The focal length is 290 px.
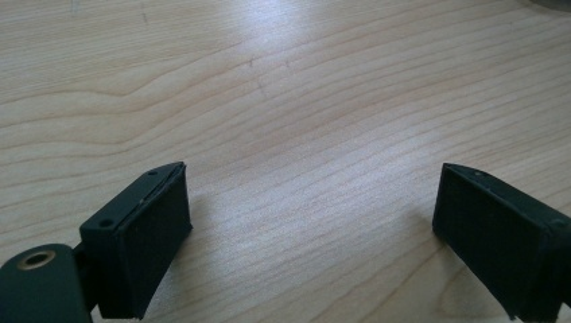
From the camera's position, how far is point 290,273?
9.4cm

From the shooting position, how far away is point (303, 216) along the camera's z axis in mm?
103

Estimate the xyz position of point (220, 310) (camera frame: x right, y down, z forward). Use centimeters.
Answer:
(-2.0, 4.5, 8.9)

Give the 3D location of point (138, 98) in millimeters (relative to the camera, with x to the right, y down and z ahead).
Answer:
(-64, -27, 126)

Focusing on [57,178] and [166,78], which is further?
[166,78]

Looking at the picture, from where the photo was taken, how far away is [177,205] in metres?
0.078

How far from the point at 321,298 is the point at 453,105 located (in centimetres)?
9.7

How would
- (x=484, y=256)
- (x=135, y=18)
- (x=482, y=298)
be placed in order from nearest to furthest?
(x=484, y=256), (x=482, y=298), (x=135, y=18)

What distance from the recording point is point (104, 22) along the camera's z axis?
14.9 centimetres

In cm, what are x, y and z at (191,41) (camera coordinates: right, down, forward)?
(-4.6, -5.9, 14.2)

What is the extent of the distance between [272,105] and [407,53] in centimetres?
7.1

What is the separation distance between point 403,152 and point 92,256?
0.341 feet

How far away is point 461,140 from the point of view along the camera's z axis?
0.117m

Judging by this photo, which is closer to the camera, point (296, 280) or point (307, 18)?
point (296, 280)

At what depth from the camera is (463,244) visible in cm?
7.4

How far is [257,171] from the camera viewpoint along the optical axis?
11.0cm

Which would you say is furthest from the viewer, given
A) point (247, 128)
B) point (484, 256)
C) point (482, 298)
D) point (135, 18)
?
point (135, 18)

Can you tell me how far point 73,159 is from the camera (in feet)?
0.368

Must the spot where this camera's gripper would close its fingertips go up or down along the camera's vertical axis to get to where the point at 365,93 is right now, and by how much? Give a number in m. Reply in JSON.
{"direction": "up", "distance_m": 0.037}

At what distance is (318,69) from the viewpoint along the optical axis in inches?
5.28

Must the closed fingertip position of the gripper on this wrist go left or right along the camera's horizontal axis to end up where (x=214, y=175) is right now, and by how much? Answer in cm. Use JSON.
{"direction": "left", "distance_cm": 3.6}

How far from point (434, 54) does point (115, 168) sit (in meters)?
0.149

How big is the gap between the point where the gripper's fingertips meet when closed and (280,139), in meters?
0.020

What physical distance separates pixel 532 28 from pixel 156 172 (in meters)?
0.188

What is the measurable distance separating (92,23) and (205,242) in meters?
0.131

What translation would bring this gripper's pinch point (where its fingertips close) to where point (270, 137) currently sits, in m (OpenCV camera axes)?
(-0.016, -0.017, 0.004)

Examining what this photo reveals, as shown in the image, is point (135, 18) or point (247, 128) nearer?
point (247, 128)
